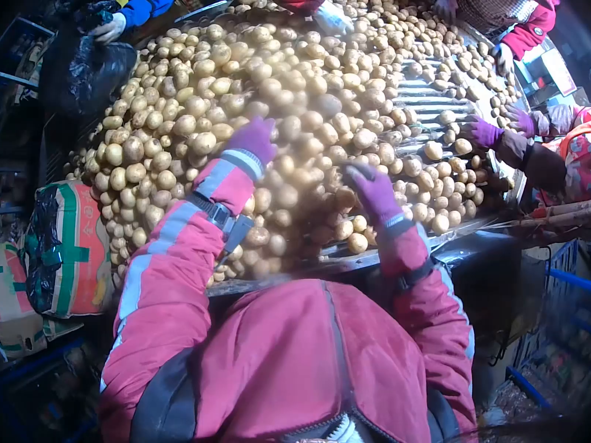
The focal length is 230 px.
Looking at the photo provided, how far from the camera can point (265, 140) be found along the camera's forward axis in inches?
16.87

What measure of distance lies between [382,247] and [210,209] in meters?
0.288

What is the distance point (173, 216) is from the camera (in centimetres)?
29.5

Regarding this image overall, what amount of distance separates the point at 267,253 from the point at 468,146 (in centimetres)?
65.6

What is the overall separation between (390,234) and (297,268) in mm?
259

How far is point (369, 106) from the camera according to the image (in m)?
0.515

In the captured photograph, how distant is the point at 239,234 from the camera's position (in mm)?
371

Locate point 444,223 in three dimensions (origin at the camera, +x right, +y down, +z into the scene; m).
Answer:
(0.379, 0.004, 0.489)

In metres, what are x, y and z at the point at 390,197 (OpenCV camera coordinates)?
(0.161, -0.041, 0.360)

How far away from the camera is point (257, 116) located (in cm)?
44.4

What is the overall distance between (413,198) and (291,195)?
30.4 cm

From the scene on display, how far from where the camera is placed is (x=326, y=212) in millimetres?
514

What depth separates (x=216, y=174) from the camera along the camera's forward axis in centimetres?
32.9

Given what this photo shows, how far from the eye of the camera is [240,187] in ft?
1.186

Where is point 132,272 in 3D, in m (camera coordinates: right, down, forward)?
(-0.201, 0.062, 0.223)

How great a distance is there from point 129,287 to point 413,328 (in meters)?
0.397

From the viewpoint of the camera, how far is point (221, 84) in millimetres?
473

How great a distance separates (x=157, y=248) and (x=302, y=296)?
0.209 m
